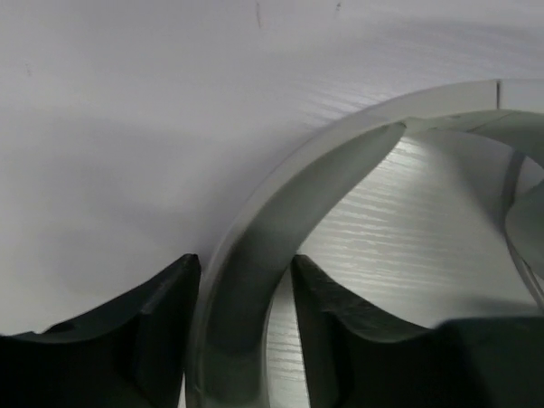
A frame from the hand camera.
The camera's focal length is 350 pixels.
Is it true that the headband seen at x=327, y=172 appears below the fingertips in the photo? no
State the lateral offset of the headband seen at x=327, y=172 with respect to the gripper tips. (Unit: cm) 3.0 centimetres right
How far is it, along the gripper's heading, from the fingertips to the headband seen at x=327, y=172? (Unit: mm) 9 millimetres
